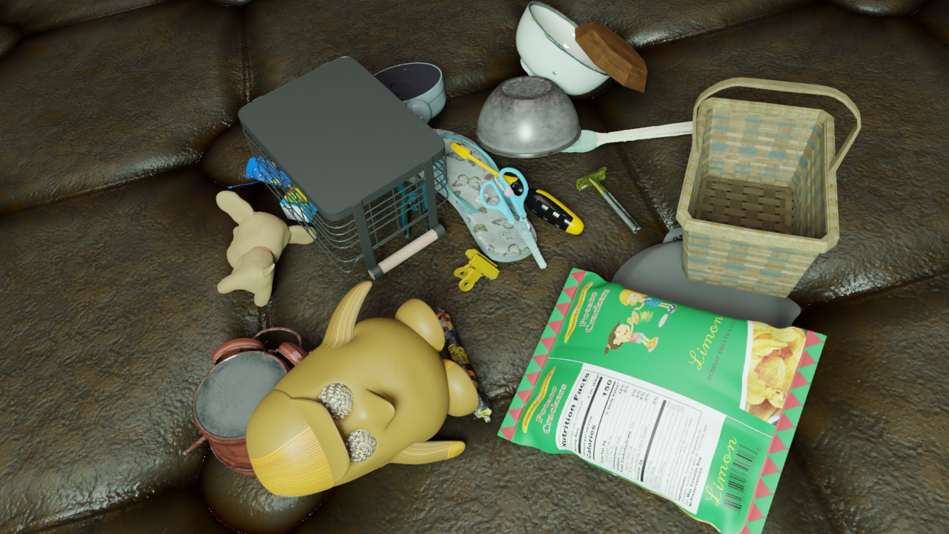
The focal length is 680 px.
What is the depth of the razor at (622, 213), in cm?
85.4
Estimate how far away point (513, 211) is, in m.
0.810
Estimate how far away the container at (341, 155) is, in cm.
82.6
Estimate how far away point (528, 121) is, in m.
0.884
